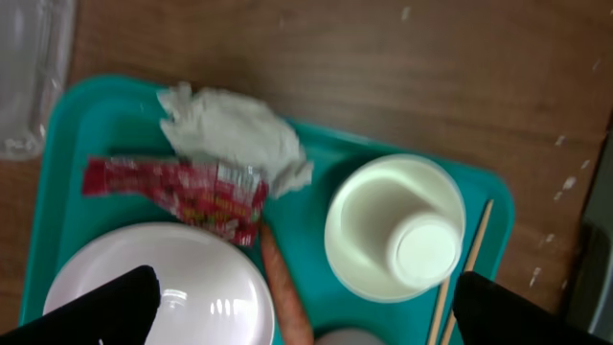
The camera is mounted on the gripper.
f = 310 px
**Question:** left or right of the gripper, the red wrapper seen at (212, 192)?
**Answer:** Left, I think.

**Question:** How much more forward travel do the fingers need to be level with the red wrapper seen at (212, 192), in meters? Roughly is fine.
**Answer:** About 0.14 meters along the axis.

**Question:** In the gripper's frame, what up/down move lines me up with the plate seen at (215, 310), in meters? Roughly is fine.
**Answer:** For the arm to point straight at the plate seen at (215, 310), its up/down shift in gripper coordinates is 0.17 meters down.

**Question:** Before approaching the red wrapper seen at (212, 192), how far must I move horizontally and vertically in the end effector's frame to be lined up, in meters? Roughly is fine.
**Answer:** It's 0.07 meters to the left and 0.05 meters down.

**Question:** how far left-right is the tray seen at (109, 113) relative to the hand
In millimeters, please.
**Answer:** Estimate: 159 millimeters to the left.

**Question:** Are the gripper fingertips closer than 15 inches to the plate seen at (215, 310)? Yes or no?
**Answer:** Yes

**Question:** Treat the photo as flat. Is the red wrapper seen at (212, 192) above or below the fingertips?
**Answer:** In the photo, the red wrapper seen at (212, 192) is above the fingertips.

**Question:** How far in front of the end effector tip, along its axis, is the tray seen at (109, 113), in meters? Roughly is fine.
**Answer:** Something like 0.17 meters.

